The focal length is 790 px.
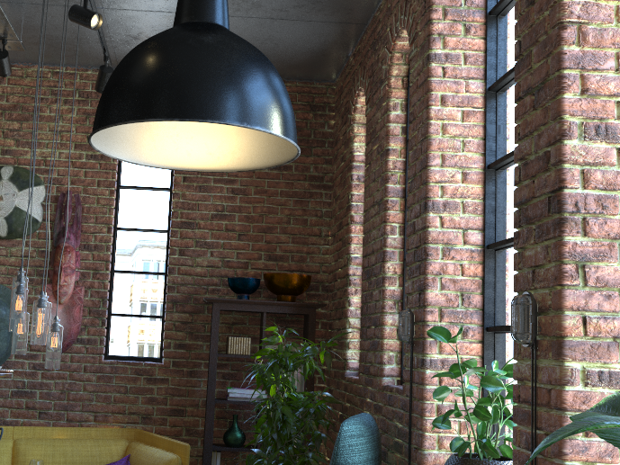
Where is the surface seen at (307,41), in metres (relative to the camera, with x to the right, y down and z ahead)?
(-0.02, -1.23, 5.14)

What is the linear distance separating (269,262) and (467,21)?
2.57m

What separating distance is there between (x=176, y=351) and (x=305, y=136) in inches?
71.0

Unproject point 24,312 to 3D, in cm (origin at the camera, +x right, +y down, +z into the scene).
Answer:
(-140, 39, 376)

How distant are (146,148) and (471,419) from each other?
4.87ft

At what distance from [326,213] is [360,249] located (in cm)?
76

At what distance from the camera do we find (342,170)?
5402 millimetres

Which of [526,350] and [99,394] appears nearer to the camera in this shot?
[526,350]

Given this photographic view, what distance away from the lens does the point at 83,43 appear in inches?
204

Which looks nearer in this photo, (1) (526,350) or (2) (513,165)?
(1) (526,350)

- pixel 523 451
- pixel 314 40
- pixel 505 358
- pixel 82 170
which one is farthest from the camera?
pixel 82 170

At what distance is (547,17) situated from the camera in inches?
93.3

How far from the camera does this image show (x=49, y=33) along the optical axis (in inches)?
198

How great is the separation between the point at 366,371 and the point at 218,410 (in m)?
1.54

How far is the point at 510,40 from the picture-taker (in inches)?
134

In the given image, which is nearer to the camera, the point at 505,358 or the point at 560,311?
the point at 560,311

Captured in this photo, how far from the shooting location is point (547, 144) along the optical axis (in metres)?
2.31

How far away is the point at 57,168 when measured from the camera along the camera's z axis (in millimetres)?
5517

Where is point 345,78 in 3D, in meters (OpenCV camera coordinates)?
(0.23, -1.06, 5.52)

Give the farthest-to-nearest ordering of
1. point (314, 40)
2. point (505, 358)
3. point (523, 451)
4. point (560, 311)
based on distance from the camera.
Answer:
point (314, 40) → point (505, 358) → point (523, 451) → point (560, 311)

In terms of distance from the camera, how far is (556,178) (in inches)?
88.5

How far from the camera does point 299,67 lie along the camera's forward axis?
5.62 meters

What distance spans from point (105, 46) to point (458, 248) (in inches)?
103
